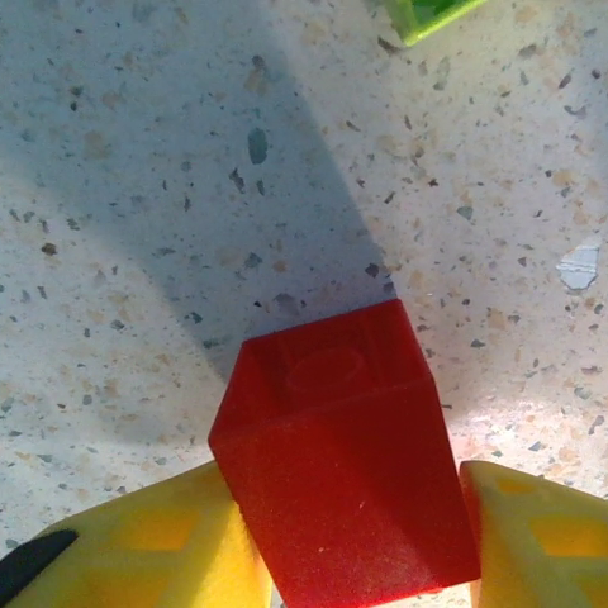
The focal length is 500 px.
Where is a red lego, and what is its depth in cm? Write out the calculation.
Position in the image: (328, 440)
Edges: (234, 494), (446, 436)
Apparent size = √((446 − 234)² + (494 − 436)²) = 220 px
Real size ≈ 3.2 cm
Distance = focal length × real size ÷ apparent size = 500 × 3.2 ÷ 220 = 7.3 cm
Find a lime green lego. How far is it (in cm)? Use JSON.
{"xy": [416, 18], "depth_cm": 6.5}
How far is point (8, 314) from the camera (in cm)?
8.9
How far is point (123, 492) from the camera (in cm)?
10.5
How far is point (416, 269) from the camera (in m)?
0.09
